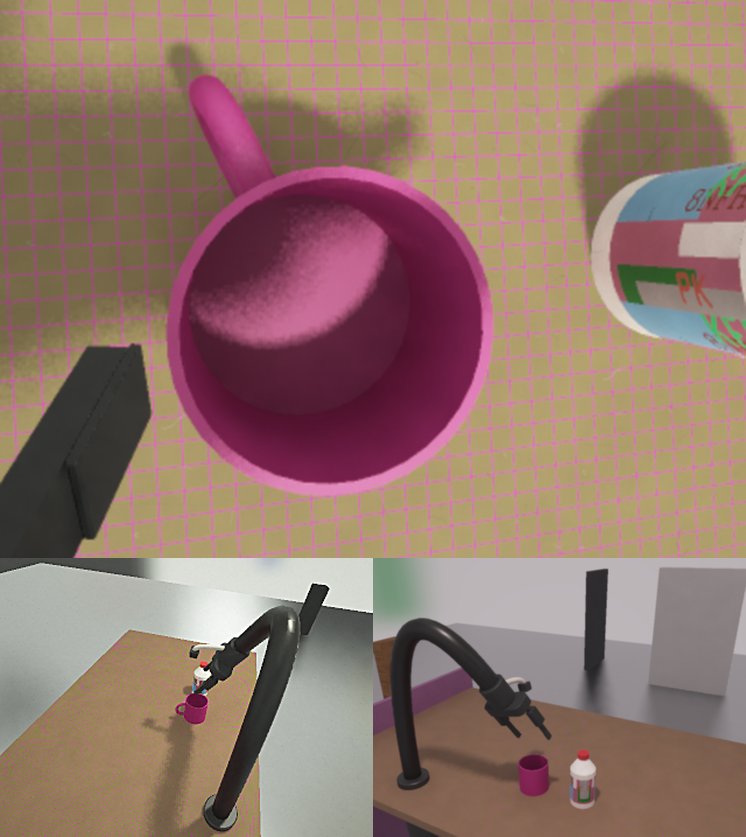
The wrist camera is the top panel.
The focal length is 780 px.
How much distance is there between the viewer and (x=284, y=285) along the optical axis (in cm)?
27.9

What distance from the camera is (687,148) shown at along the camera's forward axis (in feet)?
1.02

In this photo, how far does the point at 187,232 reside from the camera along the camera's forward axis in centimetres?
27.5

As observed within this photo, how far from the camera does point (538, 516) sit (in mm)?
307

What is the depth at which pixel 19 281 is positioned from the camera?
0.27 m

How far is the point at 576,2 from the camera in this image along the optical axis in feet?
0.98

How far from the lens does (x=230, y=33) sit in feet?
0.90

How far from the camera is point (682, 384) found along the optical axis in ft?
1.04

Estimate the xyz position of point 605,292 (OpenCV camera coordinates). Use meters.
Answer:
(0.091, 0.005, 0.302)

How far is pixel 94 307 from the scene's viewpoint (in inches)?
10.64
